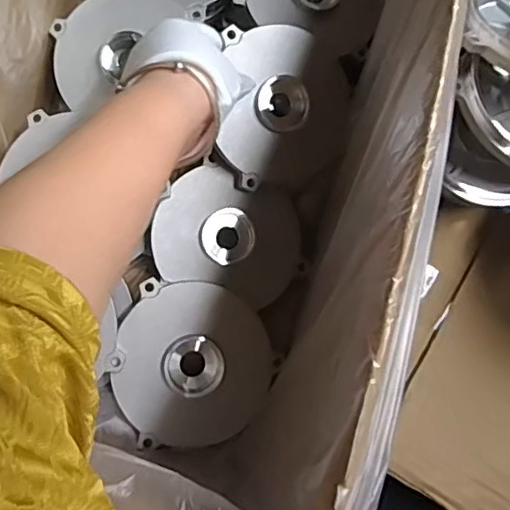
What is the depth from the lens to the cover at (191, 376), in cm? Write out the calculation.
Edge pixels: (190, 282), (190, 450)
True size across the line of sight: about 11.7 cm
Apparent size = 450 - 282 = 168 px
Focal length: about 570 px
Distance = focal length * true size / apparent size = 570 * 11.7 / 168 = 39.7 cm
